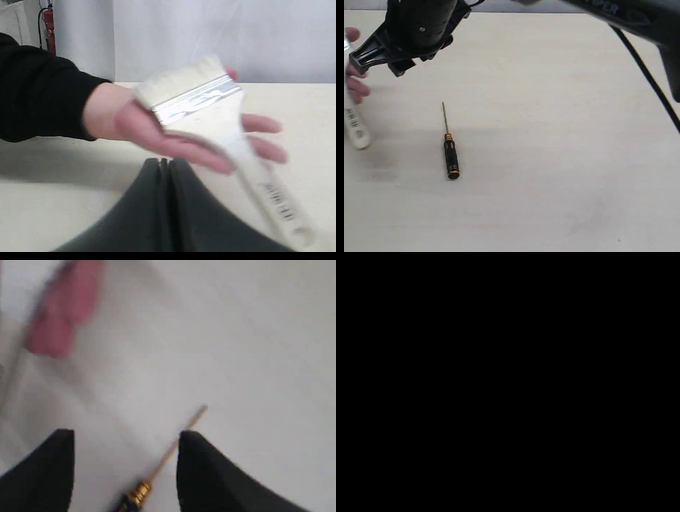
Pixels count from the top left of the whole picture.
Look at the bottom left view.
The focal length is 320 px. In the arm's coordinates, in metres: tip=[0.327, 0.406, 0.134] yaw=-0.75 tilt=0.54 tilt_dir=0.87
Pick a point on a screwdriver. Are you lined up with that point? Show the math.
Screwdriver: pixel (137, 492)
Spot straight below the gripper: (126, 444)
Gap right in the image ~ 0.009 m
Gap up in the image ~ -0.038 m
Image right, in the arm's axes = (cos(yaw), sin(yaw)) = (cos(-0.75), sin(-0.75)) = (0.732, -0.682)
Image up, in the arm's axes = (-sin(yaw), cos(yaw)) = (0.682, 0.732)
Move = gap right * image right + gap up * image up = 0.009 * (0.732, -0.682) + (-0.038) * (0.682, 0.732) = (-0.019, -0.034) m
Goal = tip + move = (0.327, 0.406) + (-0.019, -0.034) = (0.308, 0.372) m
Distance to move = sqrt((-0.019)**2 + (-0.034)**2) = 0.039 m
Lined up (within 0.02 m)? 0.039 >= 0.02, so no
